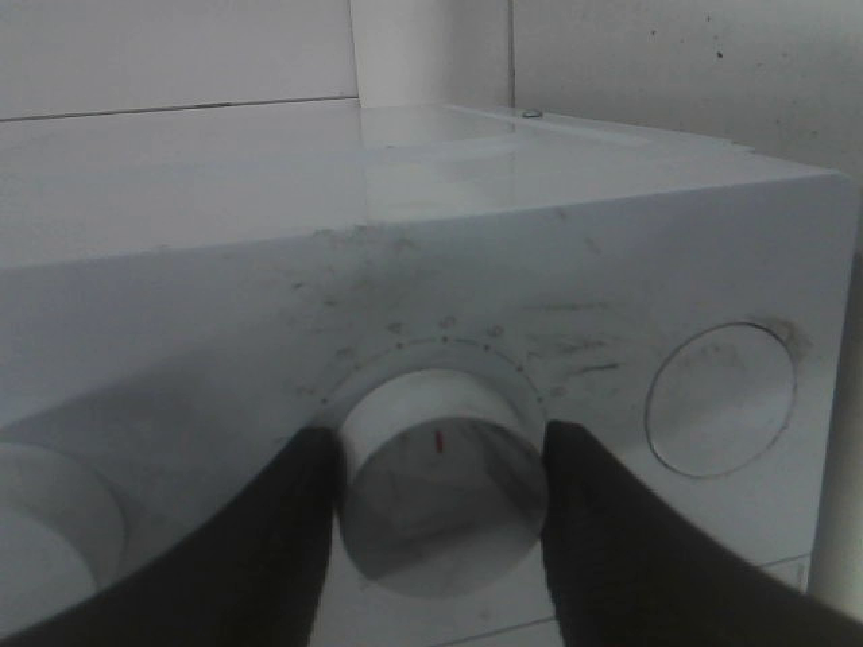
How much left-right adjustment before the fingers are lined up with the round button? 6.0cm right
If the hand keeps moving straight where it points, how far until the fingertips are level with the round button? 2.2cm
